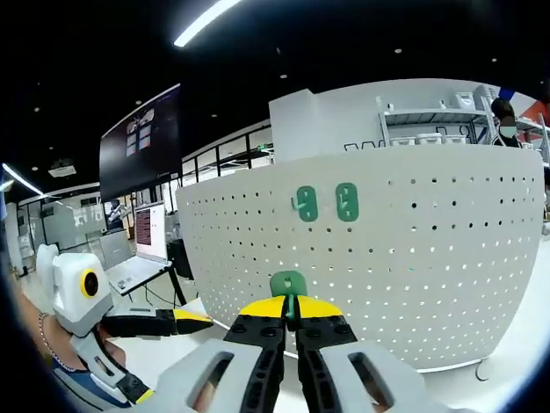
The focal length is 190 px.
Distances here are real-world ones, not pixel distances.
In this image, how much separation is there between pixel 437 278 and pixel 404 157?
0.495 feet

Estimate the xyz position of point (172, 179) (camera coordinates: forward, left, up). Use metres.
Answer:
(0.534, 0.332, 0.087)

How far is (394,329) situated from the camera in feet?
0.594

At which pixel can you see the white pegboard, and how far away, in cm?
[417,257], 16.1 cm

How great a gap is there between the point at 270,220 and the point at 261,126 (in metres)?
3.788

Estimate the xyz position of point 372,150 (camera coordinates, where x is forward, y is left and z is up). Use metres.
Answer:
(0.176, -0.105, 0.061)

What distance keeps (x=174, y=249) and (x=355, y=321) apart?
265.9cm

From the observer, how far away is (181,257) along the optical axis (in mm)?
2251

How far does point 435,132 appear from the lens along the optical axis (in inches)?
64.18

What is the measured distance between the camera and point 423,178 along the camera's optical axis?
5.86 inches

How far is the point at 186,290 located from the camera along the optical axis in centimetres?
190.4

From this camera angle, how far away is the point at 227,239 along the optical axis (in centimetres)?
32.8

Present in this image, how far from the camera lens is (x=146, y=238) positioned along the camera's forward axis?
69.0cm

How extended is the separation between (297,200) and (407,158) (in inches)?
5.64

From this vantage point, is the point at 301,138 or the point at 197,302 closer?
the point at 197,302

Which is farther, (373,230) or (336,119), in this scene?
(336,119)

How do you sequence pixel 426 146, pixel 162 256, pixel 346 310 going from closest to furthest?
1. pixel 426 146
2. pixel 346 310
3. pixel 162 256

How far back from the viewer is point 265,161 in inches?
148.55
